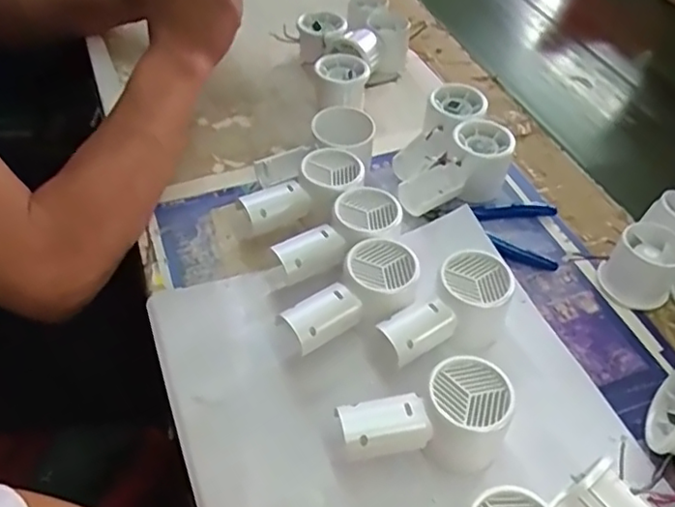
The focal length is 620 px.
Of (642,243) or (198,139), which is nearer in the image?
(642,243)

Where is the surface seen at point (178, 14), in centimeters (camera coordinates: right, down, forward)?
(-15.3, -23.0, 59.7)

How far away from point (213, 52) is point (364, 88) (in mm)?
163

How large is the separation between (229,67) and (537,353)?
476 mm

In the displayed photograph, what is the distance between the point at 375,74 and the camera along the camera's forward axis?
0.717m

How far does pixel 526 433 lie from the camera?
16.97 inches

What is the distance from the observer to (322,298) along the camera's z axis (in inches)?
17.78

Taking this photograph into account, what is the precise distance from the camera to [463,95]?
61.7 cm

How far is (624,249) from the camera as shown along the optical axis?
0.507 metres

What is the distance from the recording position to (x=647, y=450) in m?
0.426

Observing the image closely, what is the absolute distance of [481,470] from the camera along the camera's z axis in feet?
1.336

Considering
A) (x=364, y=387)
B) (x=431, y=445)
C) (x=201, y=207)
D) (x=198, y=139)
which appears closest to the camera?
(x=431, y=445)

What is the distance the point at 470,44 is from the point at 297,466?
963 millimetres

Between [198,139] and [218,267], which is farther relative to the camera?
[198,139]

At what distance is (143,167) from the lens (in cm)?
51.2

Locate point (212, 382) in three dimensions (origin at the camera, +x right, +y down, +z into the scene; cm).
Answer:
(-8.8, 9.0, 43.5)

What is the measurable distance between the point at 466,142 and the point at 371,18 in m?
0.255

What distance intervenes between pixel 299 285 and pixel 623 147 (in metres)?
0.454

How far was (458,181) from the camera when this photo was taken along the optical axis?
1.856 feet

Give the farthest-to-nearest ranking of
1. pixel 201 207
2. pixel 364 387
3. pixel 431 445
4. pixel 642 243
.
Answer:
pixel 201 207
pixel 642 243
pixel 364 387
pixel 431 445

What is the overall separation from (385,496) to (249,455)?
0.301 feet

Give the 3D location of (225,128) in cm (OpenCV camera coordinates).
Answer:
(-11.8, -13.2, 65.2)

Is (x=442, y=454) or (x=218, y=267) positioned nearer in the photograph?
(x=442, y=454)
